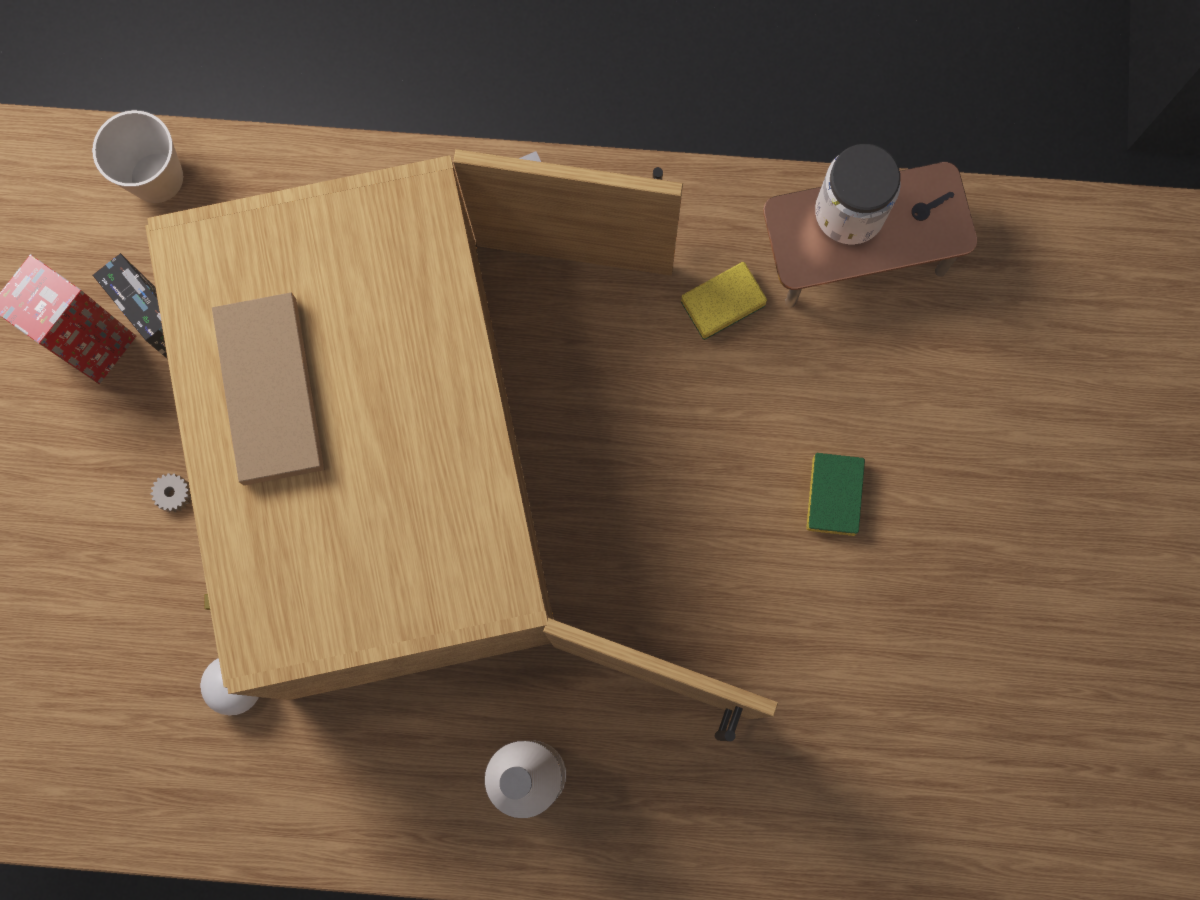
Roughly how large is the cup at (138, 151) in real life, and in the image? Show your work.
Physical size ~ 10.6 cm
Edge pixels: (100, 129), (182, 178)
Size in pixels = sqrt((182 - 100)**2 + (178 - 129)**2) = 96 px
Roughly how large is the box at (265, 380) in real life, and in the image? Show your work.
Physical size ~ 18.0 cm
Edge pixels: (252, 300), (281, 477)
Size in pixels = sqrt((281 - 252)**2 + (477 - 300)**2) = 179 px
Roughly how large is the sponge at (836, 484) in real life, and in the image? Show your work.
Physical size ~ 9.1 cm
Edge pixels: (832, 533), (839, 455)
Size in pixels = sqrt((839 - 832)**2 + (533 - 455)**2) = 78 px
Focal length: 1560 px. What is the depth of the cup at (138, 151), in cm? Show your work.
Distance = focal length * physical size / size in pixels = 1560 * 10.6 / 96 = 172.2 cm
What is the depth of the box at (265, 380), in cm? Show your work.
Distance = focal length * physical size / size in pixels = 1560 * 18.0 / 179 = 156.9 cm
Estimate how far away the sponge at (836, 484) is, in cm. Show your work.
Distance = focal length * physical size / size in pixels = 1560 * 9.1 / 78 = 182.0 cm
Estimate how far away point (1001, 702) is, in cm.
176.8
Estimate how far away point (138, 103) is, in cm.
270.5
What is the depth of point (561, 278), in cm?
186.3
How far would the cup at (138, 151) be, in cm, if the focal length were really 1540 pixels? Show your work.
Distance = focal length * physical size / size in pixels = 1540 * 10.6 / 96 = 170.0 cm
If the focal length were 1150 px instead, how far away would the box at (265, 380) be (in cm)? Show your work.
Distance = focal length * physical size / size in pixels = 1150 * 18.0 / 179 = 115.6 cm
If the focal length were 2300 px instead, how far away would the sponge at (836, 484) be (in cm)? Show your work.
Distance = focal length * physical size / size in pixels = 2300 * 9.1 / 78 = 268.3 cm
